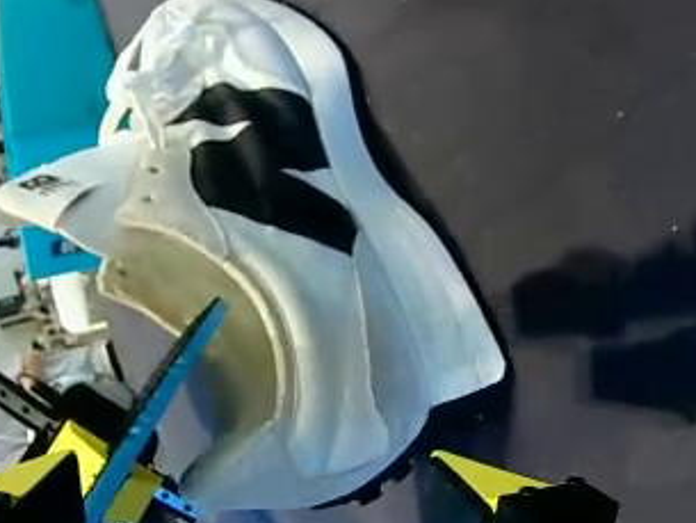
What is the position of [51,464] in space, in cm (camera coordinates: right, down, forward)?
(-6.4, 4.5, 8.4)

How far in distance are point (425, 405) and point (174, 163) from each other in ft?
0.424

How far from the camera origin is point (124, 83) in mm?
192

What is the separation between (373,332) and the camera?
161mm

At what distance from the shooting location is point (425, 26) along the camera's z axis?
174mm

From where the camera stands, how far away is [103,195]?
156mm

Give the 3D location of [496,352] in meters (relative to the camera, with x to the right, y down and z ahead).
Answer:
(0.058, 0.034, 0.177)

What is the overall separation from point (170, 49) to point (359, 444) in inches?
7.53

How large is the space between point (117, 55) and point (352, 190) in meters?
0.442

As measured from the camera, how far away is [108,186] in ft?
0.522

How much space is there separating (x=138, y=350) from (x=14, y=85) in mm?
459

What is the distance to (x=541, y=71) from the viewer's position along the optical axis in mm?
144

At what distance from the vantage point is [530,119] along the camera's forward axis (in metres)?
0.153

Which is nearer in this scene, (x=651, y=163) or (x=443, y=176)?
(x=651, y=163)

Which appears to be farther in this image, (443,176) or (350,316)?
(443,176)

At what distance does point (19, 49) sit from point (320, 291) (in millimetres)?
528

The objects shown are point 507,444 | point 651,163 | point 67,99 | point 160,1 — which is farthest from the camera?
point 67,99

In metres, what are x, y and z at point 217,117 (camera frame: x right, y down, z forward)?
(-0.052, -0.061, 0.189)

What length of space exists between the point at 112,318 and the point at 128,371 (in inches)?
4.21

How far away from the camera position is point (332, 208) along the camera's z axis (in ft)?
0.587

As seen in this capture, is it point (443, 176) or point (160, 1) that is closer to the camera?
point (443, 176)

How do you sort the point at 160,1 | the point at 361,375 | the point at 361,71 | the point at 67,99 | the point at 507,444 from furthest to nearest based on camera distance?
the point at 67,99 > the point at 160,1 > the point at 361,71 > the point at 507,444 > the point at 361,375

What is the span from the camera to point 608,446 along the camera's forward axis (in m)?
0.149
